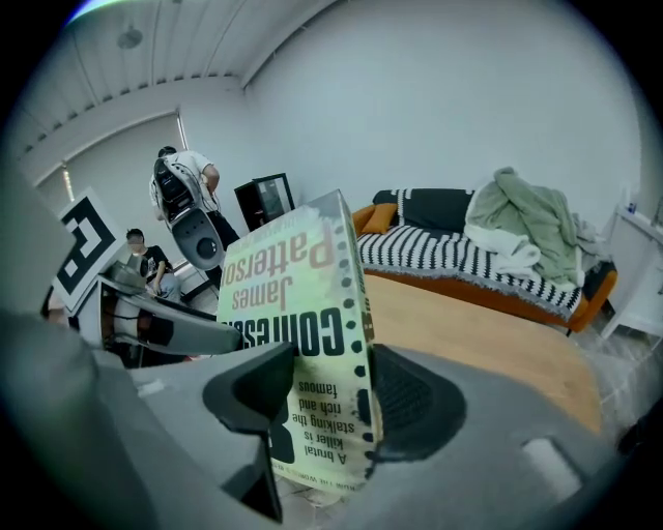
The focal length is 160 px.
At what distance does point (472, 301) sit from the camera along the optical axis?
0.610 meters

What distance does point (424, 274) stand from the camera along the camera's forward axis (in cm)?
73.5

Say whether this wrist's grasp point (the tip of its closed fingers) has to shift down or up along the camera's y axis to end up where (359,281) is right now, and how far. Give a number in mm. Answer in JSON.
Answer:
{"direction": "up", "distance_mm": 43}

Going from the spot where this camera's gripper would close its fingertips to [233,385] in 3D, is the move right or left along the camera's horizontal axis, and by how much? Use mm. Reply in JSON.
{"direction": "left", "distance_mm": 32}

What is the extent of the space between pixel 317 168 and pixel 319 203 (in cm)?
180.3

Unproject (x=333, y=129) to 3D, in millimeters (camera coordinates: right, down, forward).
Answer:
(10, -1309, 1231)

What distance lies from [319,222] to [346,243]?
0.031 metres

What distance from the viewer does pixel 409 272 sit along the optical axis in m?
0.789

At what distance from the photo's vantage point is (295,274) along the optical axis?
119mm

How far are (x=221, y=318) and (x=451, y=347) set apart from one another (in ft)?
1.464

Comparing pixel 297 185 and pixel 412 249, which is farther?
pixel 297 185

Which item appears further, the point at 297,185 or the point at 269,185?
the point at 297,185

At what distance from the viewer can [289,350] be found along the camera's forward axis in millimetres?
90

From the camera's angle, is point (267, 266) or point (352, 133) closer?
point (267, 266)

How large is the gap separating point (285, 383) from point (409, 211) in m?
1.348

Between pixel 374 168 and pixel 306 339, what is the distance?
149.7 centimetres

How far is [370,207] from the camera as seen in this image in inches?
49.16

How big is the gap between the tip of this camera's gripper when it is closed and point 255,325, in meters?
0.058

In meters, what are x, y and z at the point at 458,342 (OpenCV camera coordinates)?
(0.304, 0.182, 0.299)

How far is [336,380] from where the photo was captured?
0.089m

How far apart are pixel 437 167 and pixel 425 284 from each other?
88.6 cm

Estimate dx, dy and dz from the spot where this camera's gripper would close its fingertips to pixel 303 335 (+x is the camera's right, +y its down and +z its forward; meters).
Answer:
(-0.013, -0.004, -0.002)

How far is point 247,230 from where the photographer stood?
217.4cm

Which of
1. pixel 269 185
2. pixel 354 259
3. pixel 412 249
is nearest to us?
pixel 354 259

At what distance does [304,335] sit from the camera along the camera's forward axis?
0.342 ft

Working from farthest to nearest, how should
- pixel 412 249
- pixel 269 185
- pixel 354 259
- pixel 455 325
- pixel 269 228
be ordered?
1. pixel 269 185
2. pixel 412 249
3. pixel 455 325
4. pixel 269 228
5. pixel 354 259

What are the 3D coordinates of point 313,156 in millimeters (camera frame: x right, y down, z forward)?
(-206, -1218, 1537)
